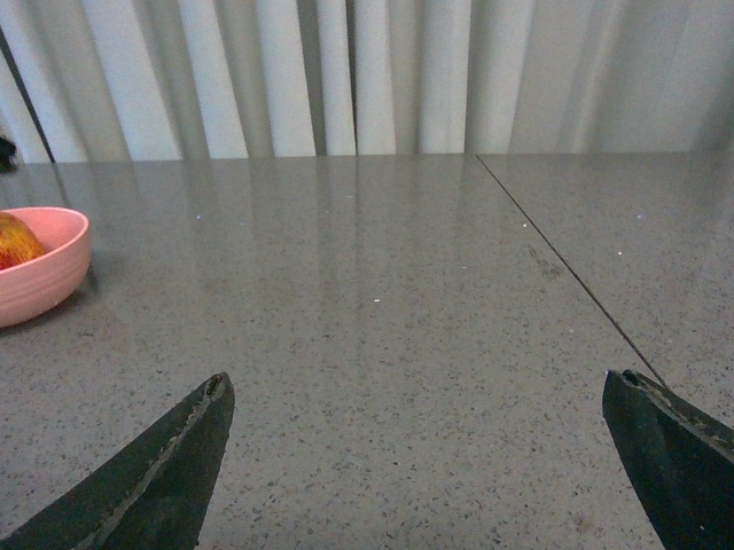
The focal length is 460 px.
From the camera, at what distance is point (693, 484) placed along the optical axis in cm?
7.6

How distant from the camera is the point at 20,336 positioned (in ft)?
1.043

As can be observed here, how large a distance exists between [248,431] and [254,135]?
57.2cm

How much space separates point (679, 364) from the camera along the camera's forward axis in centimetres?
29.0

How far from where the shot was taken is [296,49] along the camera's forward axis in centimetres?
63.6

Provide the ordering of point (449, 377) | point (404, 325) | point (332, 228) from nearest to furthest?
point (449, 377) < point (404, 325) < point (332, 228)

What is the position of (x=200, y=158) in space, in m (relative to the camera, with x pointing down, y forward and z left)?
(-0.195, 0.727, 0.267)

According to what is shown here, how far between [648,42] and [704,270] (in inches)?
17.87

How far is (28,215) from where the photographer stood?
37.9cm

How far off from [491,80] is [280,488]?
2.141ft

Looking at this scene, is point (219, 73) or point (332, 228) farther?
point (219, 73)

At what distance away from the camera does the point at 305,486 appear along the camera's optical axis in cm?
21.6

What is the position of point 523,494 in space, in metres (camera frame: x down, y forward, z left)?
(0.100, 0.211, -0.073)

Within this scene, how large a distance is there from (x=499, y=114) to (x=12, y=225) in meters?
0.633

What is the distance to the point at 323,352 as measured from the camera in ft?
0.990

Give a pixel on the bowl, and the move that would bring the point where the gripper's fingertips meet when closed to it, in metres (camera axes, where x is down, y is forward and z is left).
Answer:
(36, 275), offset (-0.026, 0.196, 0.225)

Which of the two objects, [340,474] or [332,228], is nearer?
[340,474]

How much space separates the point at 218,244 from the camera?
1.467 feet
